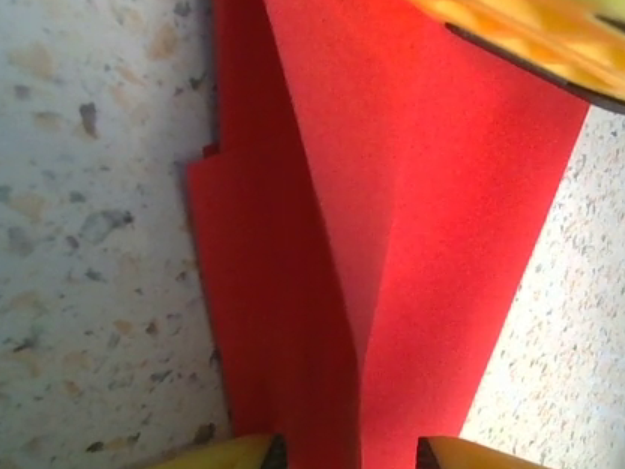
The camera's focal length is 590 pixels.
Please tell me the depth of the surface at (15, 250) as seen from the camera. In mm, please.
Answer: Looks like 62 millimetres.
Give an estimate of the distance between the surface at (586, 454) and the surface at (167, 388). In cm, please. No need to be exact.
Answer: It comes to 24 centimetres.
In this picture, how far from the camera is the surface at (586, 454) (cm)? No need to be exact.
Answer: Approximately 25 centimetres.
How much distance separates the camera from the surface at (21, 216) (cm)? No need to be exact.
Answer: It's 6 centimetres away.
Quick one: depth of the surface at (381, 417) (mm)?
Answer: 113 millimetres from the camera.
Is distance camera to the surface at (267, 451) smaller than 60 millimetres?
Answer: No
